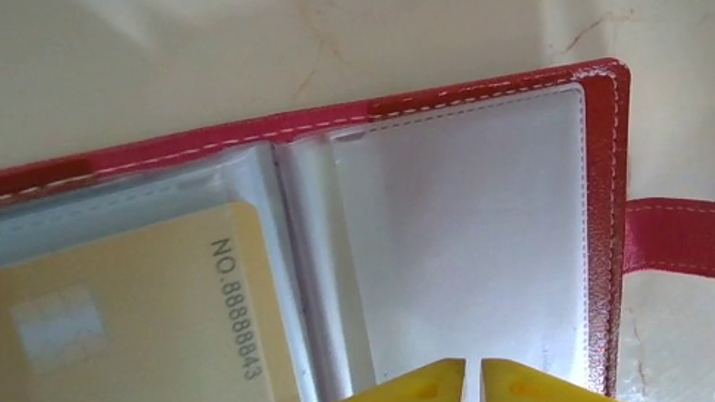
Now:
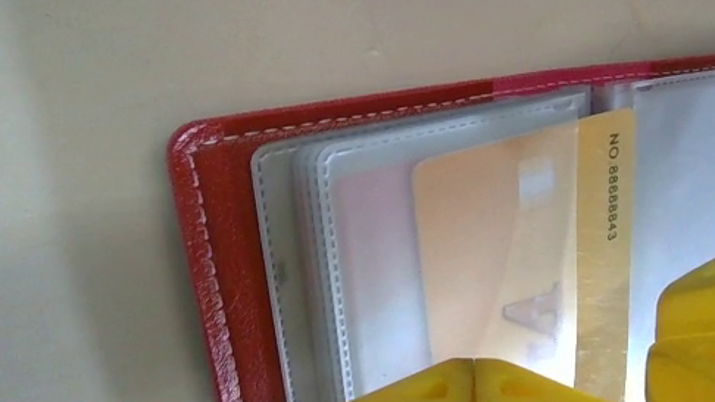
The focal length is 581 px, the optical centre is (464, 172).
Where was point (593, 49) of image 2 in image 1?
[266, 97]
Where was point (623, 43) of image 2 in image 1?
[316, 81]
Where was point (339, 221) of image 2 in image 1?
out of view
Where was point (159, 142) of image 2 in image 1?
out of view
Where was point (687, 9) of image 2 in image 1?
[419, 20]
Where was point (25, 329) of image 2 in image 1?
out of view
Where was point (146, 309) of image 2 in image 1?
out of view
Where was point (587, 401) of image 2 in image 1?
on the gripper
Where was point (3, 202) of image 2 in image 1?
out of view
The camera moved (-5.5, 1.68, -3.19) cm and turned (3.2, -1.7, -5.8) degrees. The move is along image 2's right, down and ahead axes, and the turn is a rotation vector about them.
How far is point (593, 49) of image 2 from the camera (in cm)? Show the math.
Match in image 1: (266, 97)
Lens distortion: small
With the camera's turn undone = (266, 97) rotated by (-3.2, 1.7, 5.8) degrees = (293, 112)
Disparity in x = 293 − 593 = -300 px
Pixels from centre = 293 − 464 = -171 px
Depth = (focal length × move right − pixels from centre × move ahead) ÷ disparity = (581 × (-5.5) − (-171) × (-3.19)) ÷ (-300) = (-3195.5 − 545.49) ÷ (-300) = -3740.99 ÷ (-300) = 12.5 cm
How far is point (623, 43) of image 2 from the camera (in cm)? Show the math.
Match in image 1: (316, 81)
Lens distortion: small
With the camera's turn undone = (316, 81) rotated by (-3.2, 1.7, 5.8) degrees = (343, 101)
Disparity in x = 343 − 623 = -280 px
Pixels from centre = 343 − 464 = -121 px
Depth = (focal length × move right − pixels from centre × move ahead) ÷ disparity = (581 × (-5.5) − (-121) × (-3.19)) ÷ (-280) = (-3195.5 − 385.99) ÷ (-280) = -3581.49 ÷ (-280) = 12.8 cm
